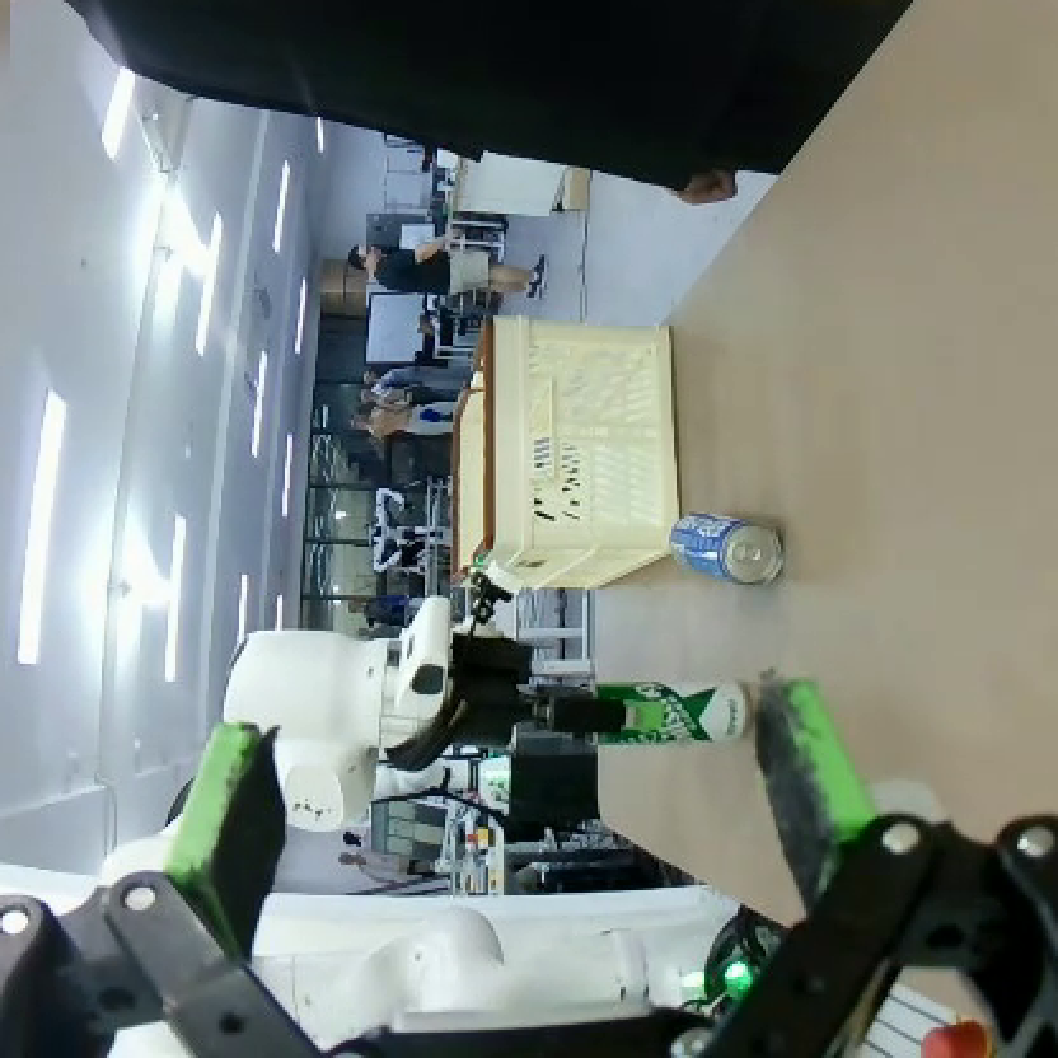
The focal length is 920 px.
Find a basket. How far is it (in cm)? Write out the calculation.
Location: (583, 410)
Edge pixels: (487, 453), (672, 453)
Size in pixels = 672 - 487 = 185 px
Physical size ≈ 17.7 cm
Distance = focal length * physical size / size in pixels = 920 * 17.7 / 185 = 88.0 cm
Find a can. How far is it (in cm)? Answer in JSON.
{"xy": [723, 548], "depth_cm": 66.0}
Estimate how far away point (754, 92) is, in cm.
63.3
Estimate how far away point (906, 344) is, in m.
0.494
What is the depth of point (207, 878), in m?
0.103
